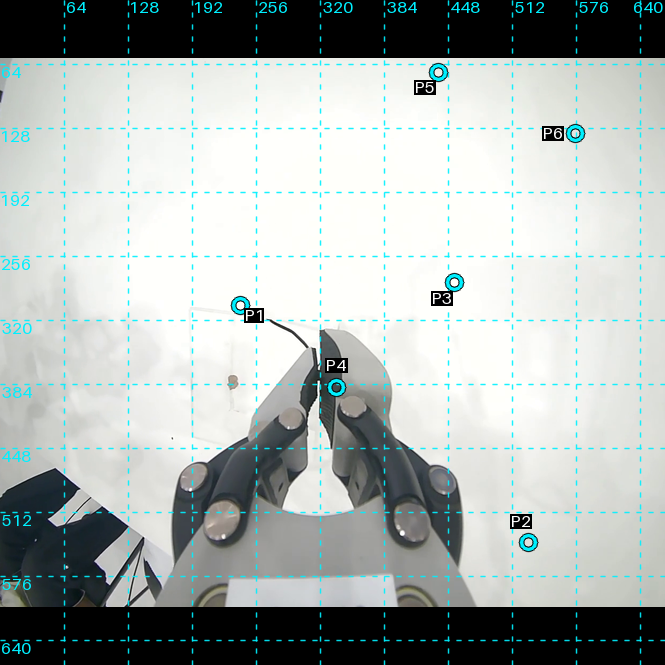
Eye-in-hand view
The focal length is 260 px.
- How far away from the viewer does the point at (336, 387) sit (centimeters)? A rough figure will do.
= 10
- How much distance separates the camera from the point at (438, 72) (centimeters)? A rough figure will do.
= 15
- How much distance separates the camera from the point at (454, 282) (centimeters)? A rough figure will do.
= 16
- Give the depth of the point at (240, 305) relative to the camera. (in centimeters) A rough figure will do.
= 20
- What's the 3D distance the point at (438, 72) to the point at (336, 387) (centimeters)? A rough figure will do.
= 20
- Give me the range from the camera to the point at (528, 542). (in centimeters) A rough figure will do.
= 17
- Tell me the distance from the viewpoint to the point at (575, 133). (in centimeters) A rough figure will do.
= 14
